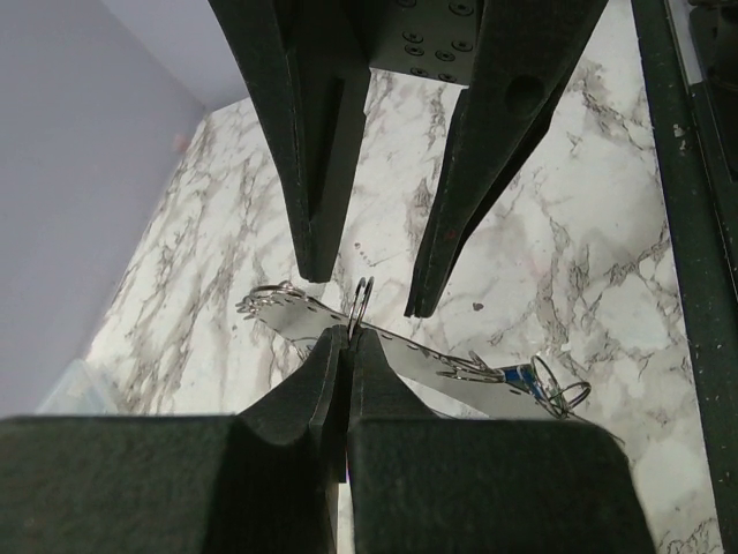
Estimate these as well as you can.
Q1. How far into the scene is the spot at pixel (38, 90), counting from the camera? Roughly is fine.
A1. 62 cm.

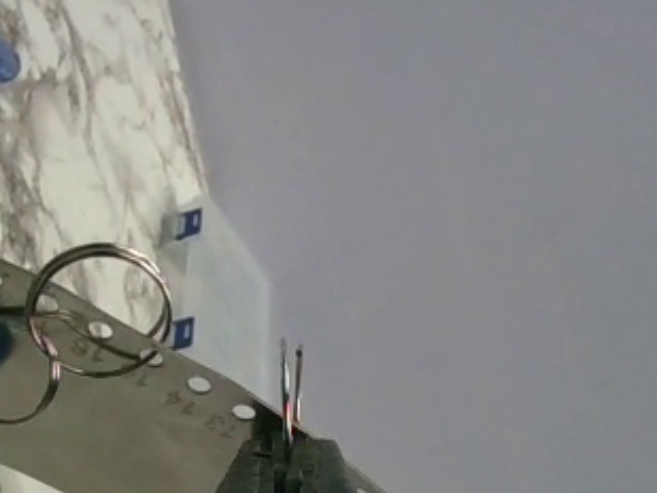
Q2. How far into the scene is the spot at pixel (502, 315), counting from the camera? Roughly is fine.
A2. 75 cm.

